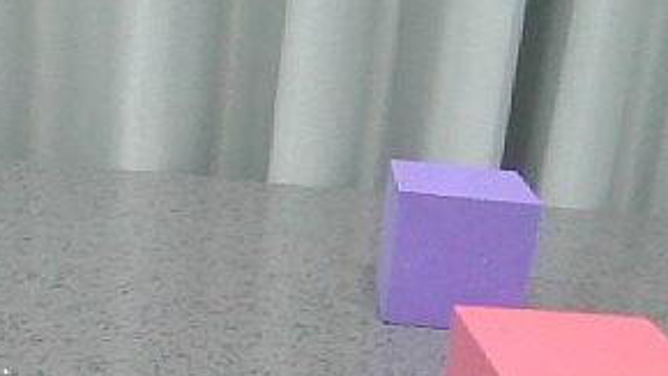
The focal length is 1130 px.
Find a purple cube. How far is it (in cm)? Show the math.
Pixel: (461, 224)
Opposite edges: (383, 240), (532, 255)
Span in pixels = sqrt((532 - 383)^2 + (255 - 240)^2) = 150 px
Real span: about 6.4 cm
Distance = focal length * real span / span in pixels = 1130 * 6.4 / 150 = 48.2 cm
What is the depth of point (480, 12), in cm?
69.5
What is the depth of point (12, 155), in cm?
73.2
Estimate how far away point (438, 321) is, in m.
0.489
